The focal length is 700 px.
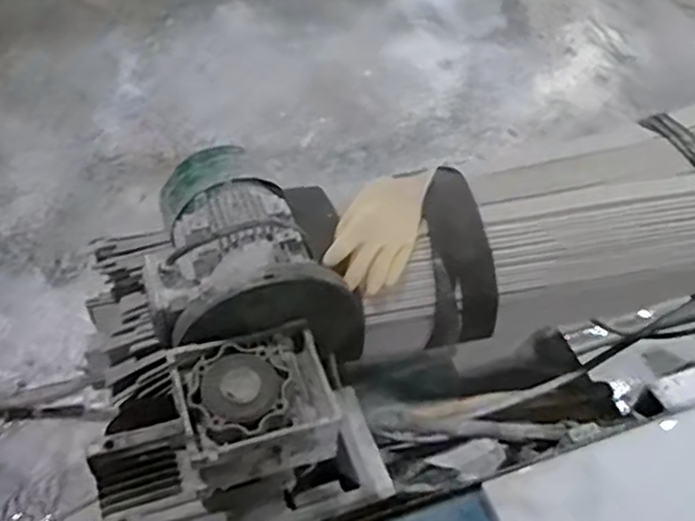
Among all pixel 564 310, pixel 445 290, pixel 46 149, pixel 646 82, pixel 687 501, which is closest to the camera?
pixel 687 501

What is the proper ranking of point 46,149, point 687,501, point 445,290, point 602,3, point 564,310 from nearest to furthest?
point 687,501, point 445,290, point 564,310, point 46,149, point 602,3

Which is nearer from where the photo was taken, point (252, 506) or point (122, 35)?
point (252, 506)

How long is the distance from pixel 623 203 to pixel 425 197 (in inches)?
10.98

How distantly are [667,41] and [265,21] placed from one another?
1.33 meters

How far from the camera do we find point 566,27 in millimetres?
2437

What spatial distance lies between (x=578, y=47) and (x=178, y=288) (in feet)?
6.67

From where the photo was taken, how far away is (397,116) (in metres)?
2.13

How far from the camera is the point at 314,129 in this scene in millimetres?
2077

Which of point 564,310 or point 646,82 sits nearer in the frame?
point 564,310

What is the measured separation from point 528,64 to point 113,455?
6.549 feet

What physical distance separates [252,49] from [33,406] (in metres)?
1.35

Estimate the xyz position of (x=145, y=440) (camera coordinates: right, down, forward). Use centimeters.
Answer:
(-21.9, 19.5, 76.3)

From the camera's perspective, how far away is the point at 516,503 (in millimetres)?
679

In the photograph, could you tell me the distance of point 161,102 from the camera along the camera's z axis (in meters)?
2.09

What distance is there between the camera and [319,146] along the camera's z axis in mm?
2055

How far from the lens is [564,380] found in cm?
105.2

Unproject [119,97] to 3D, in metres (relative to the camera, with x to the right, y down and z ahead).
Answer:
(-0.683, -0.488, 2.115)

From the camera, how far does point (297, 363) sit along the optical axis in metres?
0.71

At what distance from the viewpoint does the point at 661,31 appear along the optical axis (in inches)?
92.79

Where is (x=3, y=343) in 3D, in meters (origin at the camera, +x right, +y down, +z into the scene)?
(-0.759, 0.183, 1.554)

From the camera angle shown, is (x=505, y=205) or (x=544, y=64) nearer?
(x=505, y=205)

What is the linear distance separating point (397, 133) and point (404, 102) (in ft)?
0.43
